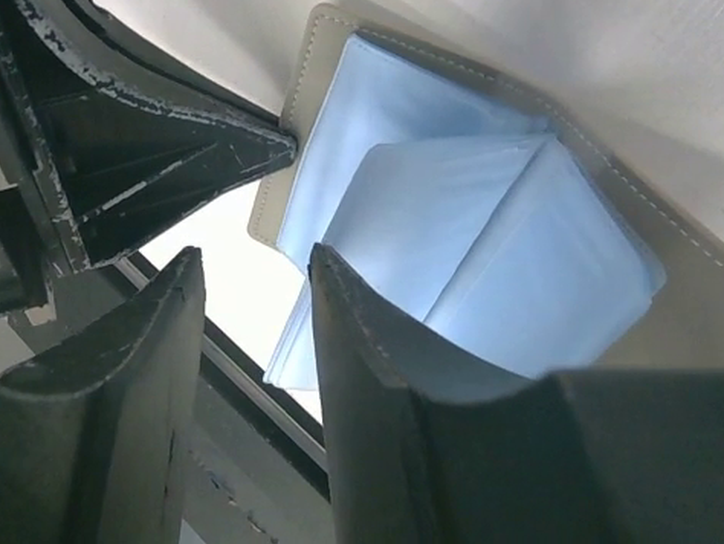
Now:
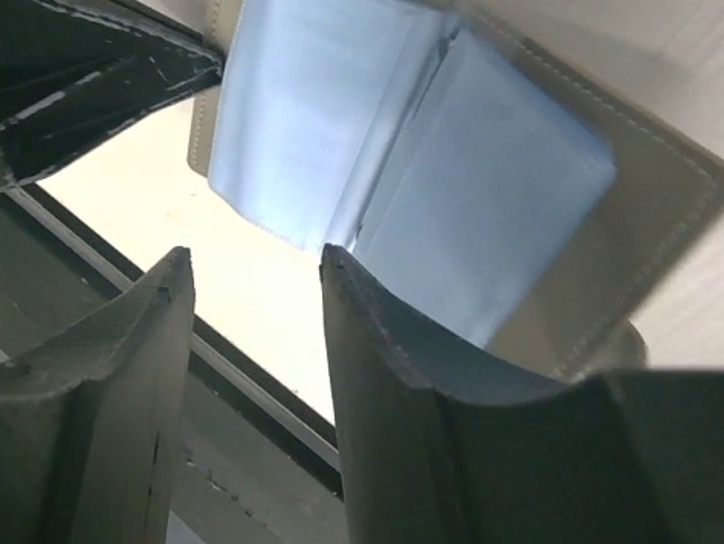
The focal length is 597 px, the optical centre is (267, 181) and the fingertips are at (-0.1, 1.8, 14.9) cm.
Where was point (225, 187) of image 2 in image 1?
[294, 252]
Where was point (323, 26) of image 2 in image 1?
[407, 118]
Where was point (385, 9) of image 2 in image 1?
[472, 108]
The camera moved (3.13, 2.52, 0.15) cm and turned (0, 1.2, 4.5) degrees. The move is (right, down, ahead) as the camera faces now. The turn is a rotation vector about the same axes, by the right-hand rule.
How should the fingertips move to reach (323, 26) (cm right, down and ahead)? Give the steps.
In image 1: (407, 118)
Lens distortion: small
Without the rotation = (407, 118) rotated by (0, -1.2, -4.5) degrees = (389, 108)
Shift in y = 108 − 26 = 82 px
Pixels from centre = 108 − 181 = -73 px
Depth = (focal length × move down − pixels from centre × move ahead) / shift = (597 × 2.52 − (-73) × 0.15) / 82 = (1504.44 − (-10.95)) / 82 = 1515.39 / 82 = 18.5 cm
Right of the camera = (x − centre x) × depth / focal length = (323 − 267) × 18.5 / 597 = 1.7 cm
Down from the camera = (y − centre y) × depth / focal length = (26 − 181) × 18.5 / 597 = -4.8 cm
From the fingertips = (right, down, depth) − fingertips = (1.7, -4.8, 18.5) − (-0.1, 1.8, 14.9) = (1.8, -6.6, 3.6) cm
Between the fingers? no
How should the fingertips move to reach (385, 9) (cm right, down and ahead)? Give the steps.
In image 1: (472, 108)
Lens distortion: small
Without the rotation = (472, 108) rotated by (0, -1.2, -4.5) degrees = (452, 93)
Shift in y = 93 − 9 = 84 px
Pixels from centre = 93 − 181 = -88 px
Depth = (focal length × move down − pixels from centre × move ahead) / shift = (597 × 2.52 − (-88) × 0.15) / 84 = (1504.44 − (-13.2)) / 84 = 1517.64 / 84 = 18.1 cm
Right of the camera = (x − centre x) × depth / focal length = (385 − 267) × 18.1 / 597 = 3.6 cm
Down from the camera = (y − centre y) × depth / focal length = (9 − 181) × 18.1 / 597 = -5.2 cm
From the fingertips = (right, down, depth) − fingertips = (3.6, -5.2, 18.1) − (-0.1, 1.8, 14.9) = (3.7, -7.0, 3.2) cm
Between the fingers? no
